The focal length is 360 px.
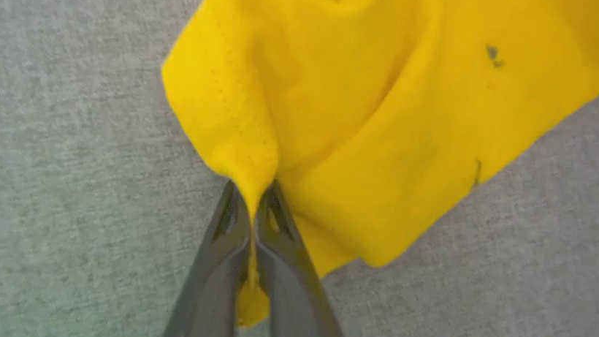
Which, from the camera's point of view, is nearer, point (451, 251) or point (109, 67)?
point (109, 67)

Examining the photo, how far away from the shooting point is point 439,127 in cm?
10.1

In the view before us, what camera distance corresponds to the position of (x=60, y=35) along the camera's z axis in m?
0.082

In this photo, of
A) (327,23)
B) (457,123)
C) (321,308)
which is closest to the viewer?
(321,308)

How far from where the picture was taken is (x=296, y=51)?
0.087 meters

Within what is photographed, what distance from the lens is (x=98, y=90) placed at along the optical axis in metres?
0.084

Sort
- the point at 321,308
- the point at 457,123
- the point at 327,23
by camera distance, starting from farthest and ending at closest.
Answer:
1. the point at 457,123
2. the point at 327,23
3. the point at 321,308

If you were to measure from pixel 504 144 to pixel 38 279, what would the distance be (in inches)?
5.07

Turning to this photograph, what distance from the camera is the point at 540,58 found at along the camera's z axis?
4.52 inches

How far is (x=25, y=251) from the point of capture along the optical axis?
0.078 meters

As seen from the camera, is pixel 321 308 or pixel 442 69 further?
pixel 442 69

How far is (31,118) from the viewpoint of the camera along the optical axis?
7.9cm

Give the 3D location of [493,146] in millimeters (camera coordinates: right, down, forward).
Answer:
(56, -6, 111)

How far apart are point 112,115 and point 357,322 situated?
0.083 m

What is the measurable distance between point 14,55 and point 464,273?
13.3 cm

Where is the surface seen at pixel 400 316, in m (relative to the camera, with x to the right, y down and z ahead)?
(0.027, 0.040, 0.105)

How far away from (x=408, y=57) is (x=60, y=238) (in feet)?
0.317

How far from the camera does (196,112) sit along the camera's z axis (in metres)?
0.085

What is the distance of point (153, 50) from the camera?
88 mm

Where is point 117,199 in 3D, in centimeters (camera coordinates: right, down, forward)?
(-4.4, 0.8, 8.4)

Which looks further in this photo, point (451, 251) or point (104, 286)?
point (451, 251)

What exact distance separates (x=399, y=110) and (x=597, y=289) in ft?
0.305

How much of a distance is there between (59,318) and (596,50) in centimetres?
17.3
